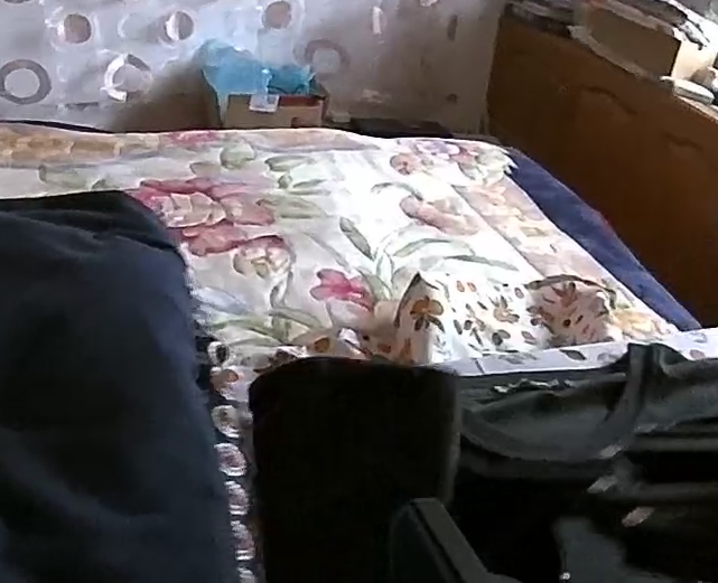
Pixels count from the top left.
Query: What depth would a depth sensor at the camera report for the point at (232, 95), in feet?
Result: About 5.8ft
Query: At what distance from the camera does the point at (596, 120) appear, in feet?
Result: About 6.2ft
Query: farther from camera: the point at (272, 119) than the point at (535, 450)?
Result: Yes
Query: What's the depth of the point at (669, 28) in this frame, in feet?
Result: About 5.2ft
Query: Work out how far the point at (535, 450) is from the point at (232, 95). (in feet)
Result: About 5.3ft
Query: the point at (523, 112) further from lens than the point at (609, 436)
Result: Yes
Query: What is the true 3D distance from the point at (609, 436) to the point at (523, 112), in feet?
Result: About 6.4ft
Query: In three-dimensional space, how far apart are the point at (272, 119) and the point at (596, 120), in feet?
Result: About 3.0ft
